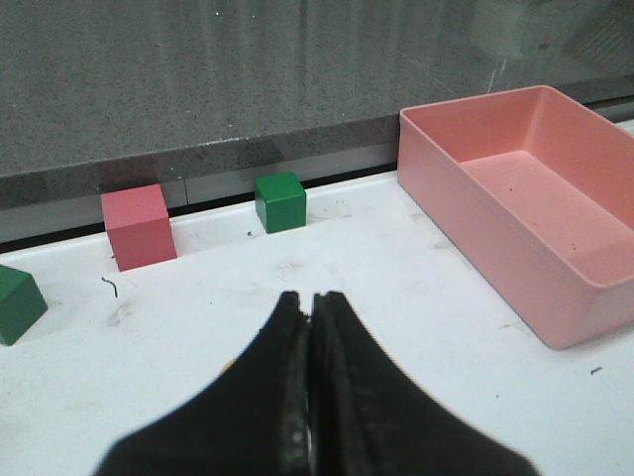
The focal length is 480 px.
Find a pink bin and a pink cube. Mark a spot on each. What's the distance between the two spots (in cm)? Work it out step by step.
Pink bin: pixel (522, 174), depth: about 67.2 cm
Pink cube: pixel (135, 212), depth: about 49.0 cm
Offset in the image plane: about 46.8 cm
Depth offset = 67.2 - 49.0 = 18.2 cm
Distance = sqrt(offset in the image plane^2 + depth offset^2) = sqrt(46.8^2 + 18.2^2) = 50.2 cm
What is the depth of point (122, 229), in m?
0.476
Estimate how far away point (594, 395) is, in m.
0.421
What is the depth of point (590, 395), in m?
0.421
